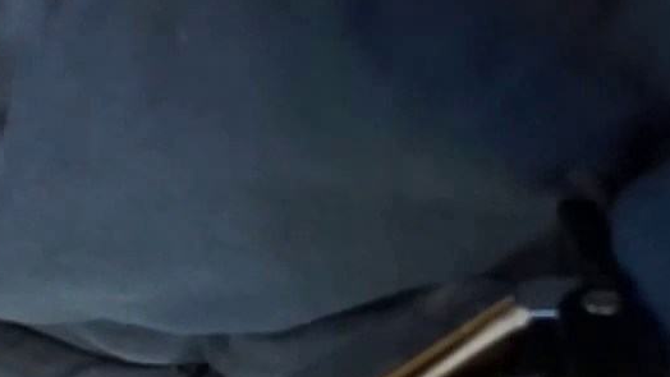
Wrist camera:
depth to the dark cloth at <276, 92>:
7.3 inches.
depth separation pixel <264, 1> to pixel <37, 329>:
3.6 inches.
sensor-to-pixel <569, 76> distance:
6.6 inches.
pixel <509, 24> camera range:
6.6 inches.
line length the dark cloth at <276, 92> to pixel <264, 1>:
0.7 inches.
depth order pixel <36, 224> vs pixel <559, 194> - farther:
Pixel <36, 224>.
